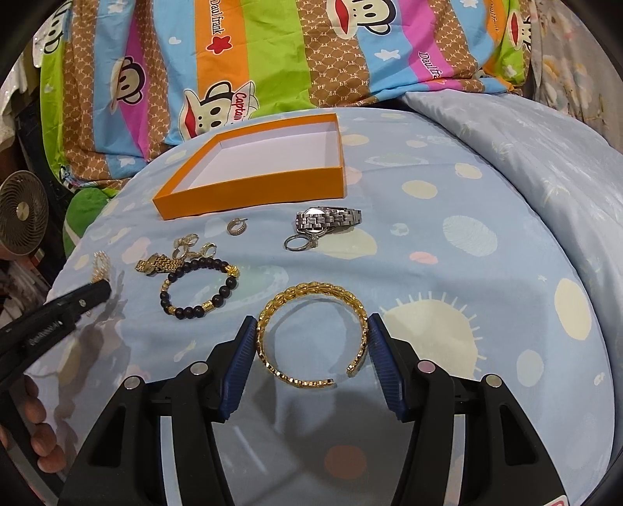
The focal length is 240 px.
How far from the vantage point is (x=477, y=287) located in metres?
0.130

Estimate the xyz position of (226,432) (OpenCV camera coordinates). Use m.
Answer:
(-0.046, 0.090, 0.098)

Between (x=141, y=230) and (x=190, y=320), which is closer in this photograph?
(x=190, y=320)

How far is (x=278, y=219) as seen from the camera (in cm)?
20.2

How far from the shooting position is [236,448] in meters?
0.091

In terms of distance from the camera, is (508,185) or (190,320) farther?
(508,185)

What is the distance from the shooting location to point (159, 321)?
150mm

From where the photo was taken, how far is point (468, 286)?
0.132m

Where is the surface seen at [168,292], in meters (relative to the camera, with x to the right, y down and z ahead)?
(-0.117, 0.024, 0.168)

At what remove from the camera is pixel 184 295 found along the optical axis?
0.163m

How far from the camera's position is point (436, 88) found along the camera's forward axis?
40.9cm

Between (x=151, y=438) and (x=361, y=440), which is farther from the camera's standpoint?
(x=361, y=440)

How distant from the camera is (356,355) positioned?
0.119m

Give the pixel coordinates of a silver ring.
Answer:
(296, 242)

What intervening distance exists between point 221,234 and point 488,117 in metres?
0.446

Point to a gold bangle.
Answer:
[312, 289]

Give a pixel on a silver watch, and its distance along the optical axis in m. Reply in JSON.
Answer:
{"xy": [327, 220], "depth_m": 0.177}

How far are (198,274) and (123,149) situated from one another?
2.104ft

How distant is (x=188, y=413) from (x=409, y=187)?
0.233 metres

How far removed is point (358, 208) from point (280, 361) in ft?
0.444
